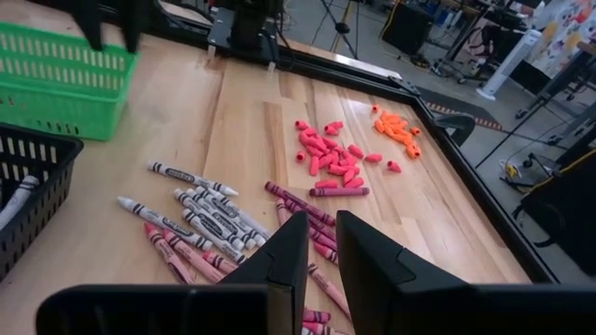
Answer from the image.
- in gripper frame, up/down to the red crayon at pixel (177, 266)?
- 9.0 cm down
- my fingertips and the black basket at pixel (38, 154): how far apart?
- 23.3 cm
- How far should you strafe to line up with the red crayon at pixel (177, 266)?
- 10.0 cm to the left
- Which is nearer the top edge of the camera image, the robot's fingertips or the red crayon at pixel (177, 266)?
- the robot's fingertips
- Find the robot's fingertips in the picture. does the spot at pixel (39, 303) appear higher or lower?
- lower
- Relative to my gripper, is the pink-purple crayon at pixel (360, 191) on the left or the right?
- right
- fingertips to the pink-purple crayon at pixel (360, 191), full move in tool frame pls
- 6.4 cm to the right, 9.6 cm down, 23.5 cm forward
